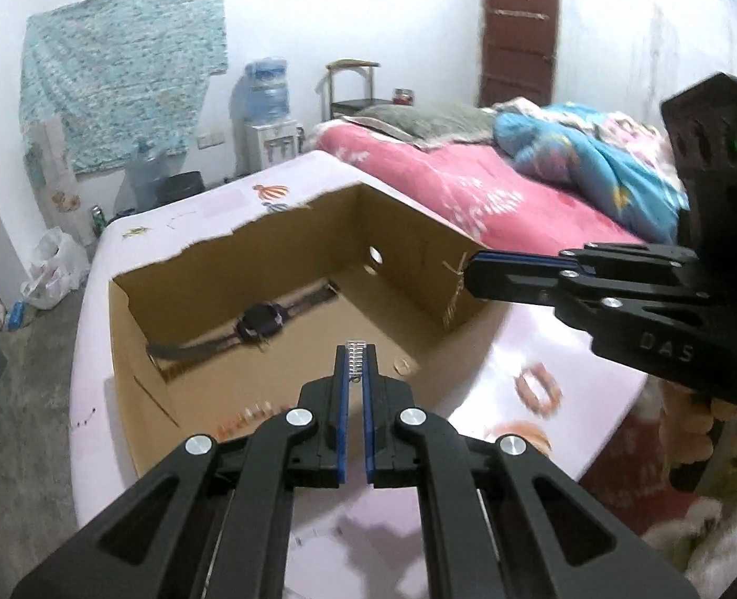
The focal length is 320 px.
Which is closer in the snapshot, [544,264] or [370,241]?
[544,264]

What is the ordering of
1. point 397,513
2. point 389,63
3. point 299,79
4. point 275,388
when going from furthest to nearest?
point 389,63 → point 299,79 → point 275,388 → point 397,513

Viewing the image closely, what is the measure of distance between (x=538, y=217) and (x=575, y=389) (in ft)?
1.00

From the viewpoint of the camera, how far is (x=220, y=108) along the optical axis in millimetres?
1553

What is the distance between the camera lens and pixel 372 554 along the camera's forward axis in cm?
18.4

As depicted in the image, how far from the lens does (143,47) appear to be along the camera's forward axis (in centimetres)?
101.5

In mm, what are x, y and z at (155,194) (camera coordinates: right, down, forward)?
(-1223, -587, 1486)

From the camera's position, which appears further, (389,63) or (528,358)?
(389,63)

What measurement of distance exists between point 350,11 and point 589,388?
7.936 feet

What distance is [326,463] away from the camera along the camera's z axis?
71 millimetres

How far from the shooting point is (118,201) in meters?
1.45

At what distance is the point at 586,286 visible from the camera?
9.2 centimetres

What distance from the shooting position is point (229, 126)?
165.6cm

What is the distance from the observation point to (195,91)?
1.38 m

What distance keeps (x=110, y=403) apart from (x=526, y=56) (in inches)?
127.93

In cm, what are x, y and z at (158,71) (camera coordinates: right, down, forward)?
(-116.9, -125.3, 116.9)

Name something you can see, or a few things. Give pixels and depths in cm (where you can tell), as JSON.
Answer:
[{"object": "cardboard box", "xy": [283, 371], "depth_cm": 30.2}, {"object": "dark watch", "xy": [261, 322], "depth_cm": 32.9}, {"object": "slick pink table", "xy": [537, 352], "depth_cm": 31.2}, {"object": "glossy orange bead bracelet", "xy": [539, 392]}, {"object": "fine gold strand", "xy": [450, 309]}]

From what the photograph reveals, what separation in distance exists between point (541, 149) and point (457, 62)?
250.5cm
